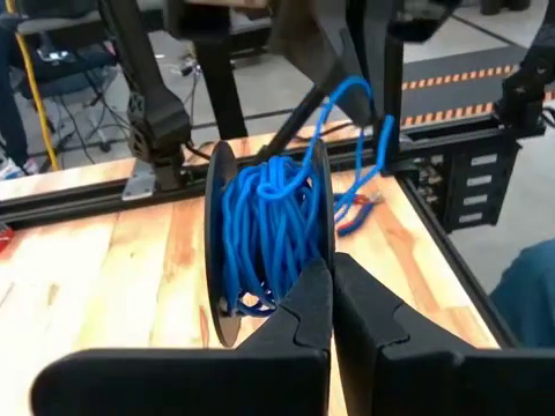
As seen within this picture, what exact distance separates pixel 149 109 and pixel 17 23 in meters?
0.56

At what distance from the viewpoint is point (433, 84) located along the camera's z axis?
2.52 metres

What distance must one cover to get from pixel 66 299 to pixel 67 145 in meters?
2.34

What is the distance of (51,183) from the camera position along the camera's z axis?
2.438 feet

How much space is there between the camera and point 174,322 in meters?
0.45

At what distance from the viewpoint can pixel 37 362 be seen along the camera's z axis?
43.4 cm

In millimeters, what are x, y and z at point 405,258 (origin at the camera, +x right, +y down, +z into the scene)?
(162, 64, 467)

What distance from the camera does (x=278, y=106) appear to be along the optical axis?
2.68m

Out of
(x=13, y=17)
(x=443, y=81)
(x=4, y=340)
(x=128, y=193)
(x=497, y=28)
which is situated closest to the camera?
(x=4, y=340)

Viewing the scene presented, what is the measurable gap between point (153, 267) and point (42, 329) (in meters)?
0.15

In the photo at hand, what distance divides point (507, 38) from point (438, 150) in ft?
10.30

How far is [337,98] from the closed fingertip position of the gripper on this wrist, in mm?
114

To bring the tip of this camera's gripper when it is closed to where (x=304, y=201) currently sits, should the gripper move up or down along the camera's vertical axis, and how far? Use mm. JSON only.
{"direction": "up", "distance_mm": 22}

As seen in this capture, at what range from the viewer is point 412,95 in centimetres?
244.4

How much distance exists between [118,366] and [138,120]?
557 millimetres

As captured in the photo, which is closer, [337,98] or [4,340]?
[337,98]

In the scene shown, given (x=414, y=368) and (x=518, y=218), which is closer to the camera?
(x=414, y=368)

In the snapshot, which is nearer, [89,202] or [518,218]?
[89,202]

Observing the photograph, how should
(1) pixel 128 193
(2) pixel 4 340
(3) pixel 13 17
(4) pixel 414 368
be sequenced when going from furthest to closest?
1. (3) pixel 13 17
2. (1) pixel 128 193
3. (2) pixel 4 340
4. (4) pixel 414 368

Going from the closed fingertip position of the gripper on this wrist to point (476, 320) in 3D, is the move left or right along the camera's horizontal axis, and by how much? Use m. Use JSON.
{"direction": "right", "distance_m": 0.197}

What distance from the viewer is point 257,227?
0.382 ft

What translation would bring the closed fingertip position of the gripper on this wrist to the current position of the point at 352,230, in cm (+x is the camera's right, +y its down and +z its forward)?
(8.9, 1.1, 40.9)

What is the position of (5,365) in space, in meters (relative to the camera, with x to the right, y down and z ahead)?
(-0.311, 0.181, 0.438)

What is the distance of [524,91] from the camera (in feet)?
1.94

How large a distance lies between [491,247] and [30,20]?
1.59 meters

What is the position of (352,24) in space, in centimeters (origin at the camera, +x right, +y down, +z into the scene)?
(4.1, -10.0, 20.2)

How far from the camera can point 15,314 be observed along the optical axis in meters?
0.50
